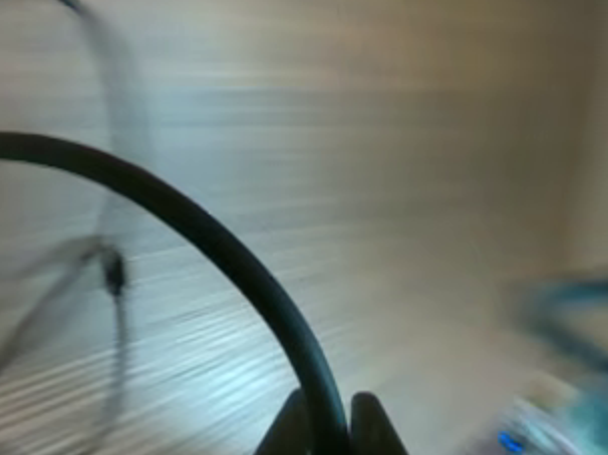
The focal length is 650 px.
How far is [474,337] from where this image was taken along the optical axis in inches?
26.02

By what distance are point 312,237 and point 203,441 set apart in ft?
0.46

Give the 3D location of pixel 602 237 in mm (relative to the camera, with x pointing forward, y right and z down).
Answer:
(817, 385, 13)

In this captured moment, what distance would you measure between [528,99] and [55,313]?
1.578ft

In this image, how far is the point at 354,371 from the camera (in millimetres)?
505

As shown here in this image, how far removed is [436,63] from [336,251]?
16.4 centimetres

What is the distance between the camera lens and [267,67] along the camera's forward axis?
35.6cm

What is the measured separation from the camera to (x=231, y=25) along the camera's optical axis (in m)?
0.33

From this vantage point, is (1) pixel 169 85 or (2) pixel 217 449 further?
(2) pixel 217 449

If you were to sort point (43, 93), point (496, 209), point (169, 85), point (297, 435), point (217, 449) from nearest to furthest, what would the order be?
1. point (297, 435)
2. point (43, 93)
3. point (169, 85)
4. point (217, 449)
5. point (496, 209)

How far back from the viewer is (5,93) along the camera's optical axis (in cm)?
25.8

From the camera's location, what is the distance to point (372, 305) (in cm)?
50.0

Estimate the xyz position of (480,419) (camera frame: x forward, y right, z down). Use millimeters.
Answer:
(734, 200, 216)

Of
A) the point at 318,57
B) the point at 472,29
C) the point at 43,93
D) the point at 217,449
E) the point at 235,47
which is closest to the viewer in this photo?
the point at 43,93

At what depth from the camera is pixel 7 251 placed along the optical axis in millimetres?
277

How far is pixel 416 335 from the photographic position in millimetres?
566

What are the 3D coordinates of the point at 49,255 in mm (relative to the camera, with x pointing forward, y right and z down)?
(291, -111, 12)

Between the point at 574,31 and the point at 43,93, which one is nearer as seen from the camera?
the point at 43,93

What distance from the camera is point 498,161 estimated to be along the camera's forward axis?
598 millimetres

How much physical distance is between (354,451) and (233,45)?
0.29m

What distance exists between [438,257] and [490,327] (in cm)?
17.2

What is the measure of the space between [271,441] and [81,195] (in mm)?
242

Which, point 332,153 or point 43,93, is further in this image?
point 332,153
